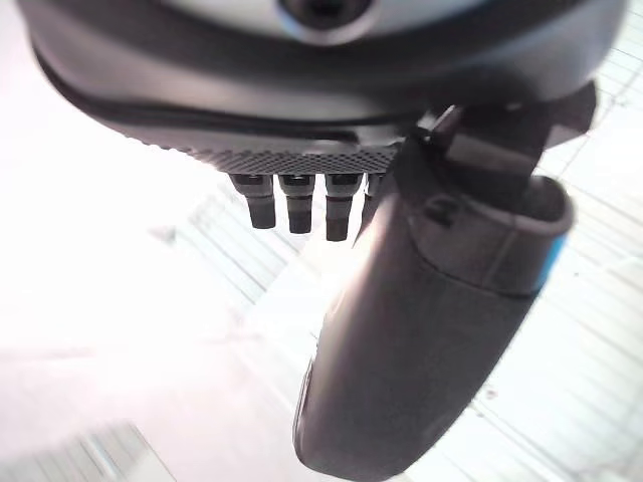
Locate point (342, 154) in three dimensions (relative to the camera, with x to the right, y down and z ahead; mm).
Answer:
(4, -23, 71)

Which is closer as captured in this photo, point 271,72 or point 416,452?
point 271,72

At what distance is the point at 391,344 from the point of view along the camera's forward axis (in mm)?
71

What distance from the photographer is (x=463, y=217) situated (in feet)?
0.18

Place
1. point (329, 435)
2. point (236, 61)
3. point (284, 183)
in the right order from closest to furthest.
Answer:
point (236, 61)
point (329, 435)
point (284, 183)

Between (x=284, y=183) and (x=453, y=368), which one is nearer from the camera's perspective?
(x=453, y=368)

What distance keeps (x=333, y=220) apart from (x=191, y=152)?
0.327 feet

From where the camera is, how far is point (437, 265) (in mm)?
60

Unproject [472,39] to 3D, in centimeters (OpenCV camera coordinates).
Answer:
(2.2, -3.2, 4.5)

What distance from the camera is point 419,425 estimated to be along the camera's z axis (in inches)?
3.21

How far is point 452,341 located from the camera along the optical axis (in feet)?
0.22

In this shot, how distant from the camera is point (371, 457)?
3.66 inches

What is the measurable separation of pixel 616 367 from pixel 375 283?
2337 mm

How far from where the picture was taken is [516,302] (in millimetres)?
63

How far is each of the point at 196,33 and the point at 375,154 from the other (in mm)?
43

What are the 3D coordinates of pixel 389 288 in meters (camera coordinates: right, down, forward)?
(0.015, 0.008, 0.067)

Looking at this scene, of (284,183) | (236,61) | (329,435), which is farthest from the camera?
(284,183)

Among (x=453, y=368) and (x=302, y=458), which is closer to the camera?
(x=453, y=368)

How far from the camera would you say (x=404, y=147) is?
0.06m

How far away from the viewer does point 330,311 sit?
3.51 inches

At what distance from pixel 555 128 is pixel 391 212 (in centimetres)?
3.1

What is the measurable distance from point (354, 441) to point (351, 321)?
0.04m

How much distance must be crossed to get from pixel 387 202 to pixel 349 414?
0.06m
